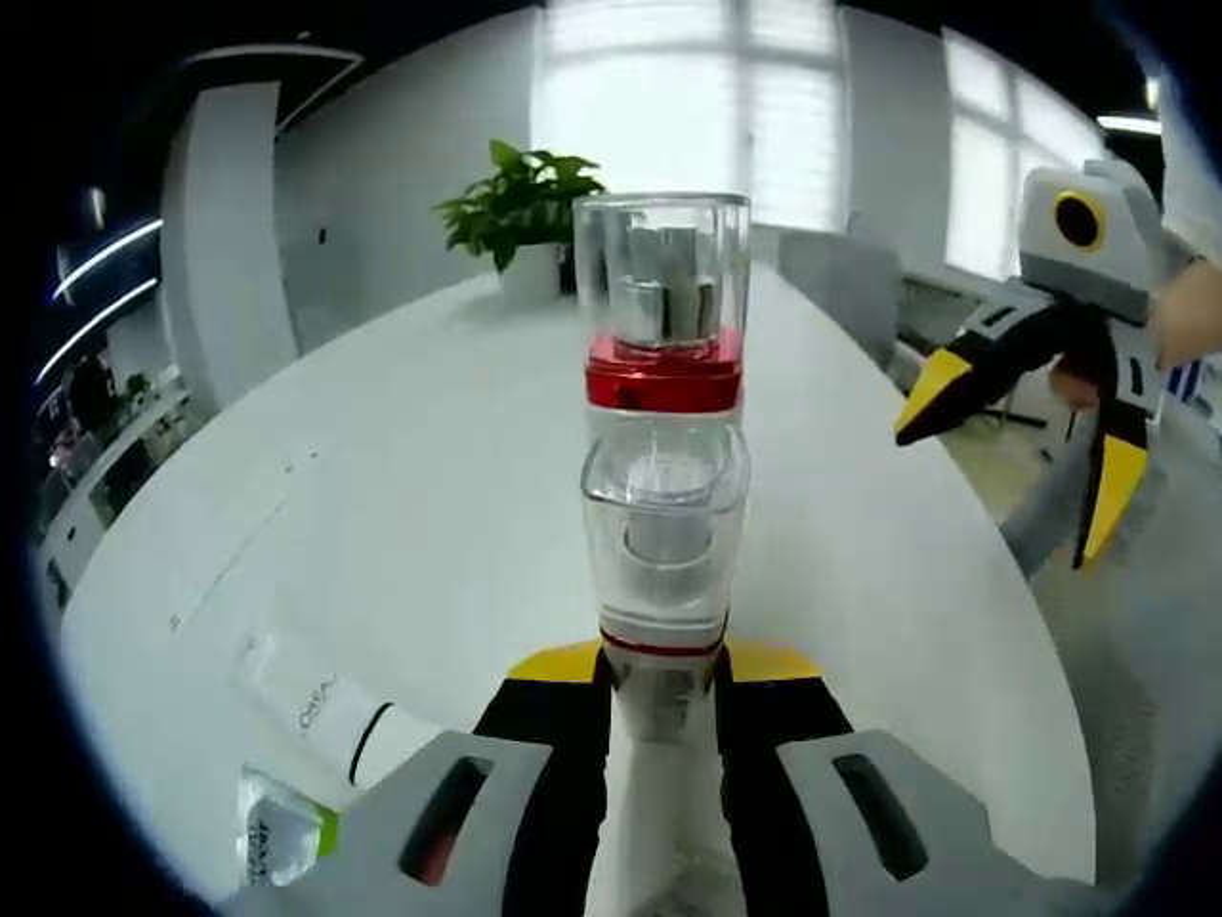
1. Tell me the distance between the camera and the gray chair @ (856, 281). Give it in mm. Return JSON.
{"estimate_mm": 1223}
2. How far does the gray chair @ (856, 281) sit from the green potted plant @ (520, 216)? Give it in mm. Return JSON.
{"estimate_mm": 1194}
